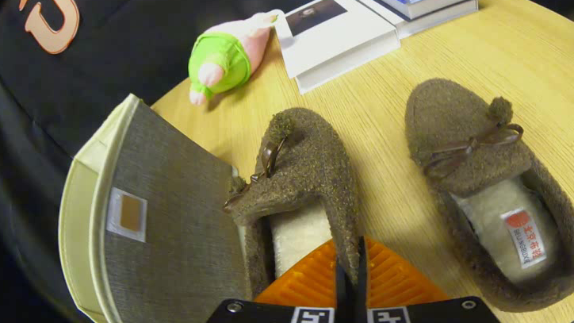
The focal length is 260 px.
Q1. From where this photo was taken, how far away is pixel column 288, row 106? Answer in a sentence.
A1. Pixel column 288, row 106 sits about 0.34 m away.

Q2. Identify the one closer to the camera: pixel column 169, row 24 or pixel column 494, row 28. Answer in a sentence.
A2. Pixel column 494, row 28 is closer to the camera.

Q3. I'd like to know the distance between pixel column 529, row 92 and pixel column 169, row 24. Answer in a sentence.
A3. It comes to 0.79 m.

Q4. From where this photo was taken, how far away is pixel column 529, row 92? Tell me briefly.
A4. 0.17 m, roughly.

Q5. Which one's nearer, pixel column 323, row 113 or pixel column 544, row 109? Answer in a sentence.
A5. It's pixel column 544, row 109.

Q6. Depth to pixel column 515, row 164, please. Answer in a sentence.
A6. Its depth is about 0.11 m.

Q7. Could you work out the distance between pixel column 515, row 164 and pixel column 494, row 28? Tell me briefly.
A7. Looks like 0.29 m.

Q8. Any idea how far pixel column 288, row 106 is from pixel column 323, row 113? Tell me briefly.
A8. About 0.06 m apart.

